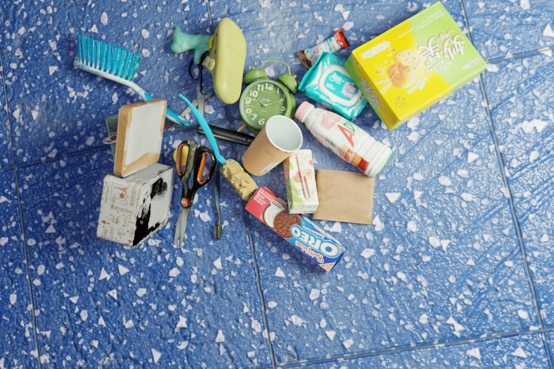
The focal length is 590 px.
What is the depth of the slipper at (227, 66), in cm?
119.1
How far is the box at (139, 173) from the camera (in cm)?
114.0
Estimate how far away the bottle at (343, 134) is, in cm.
115.2
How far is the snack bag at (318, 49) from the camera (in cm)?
119.6
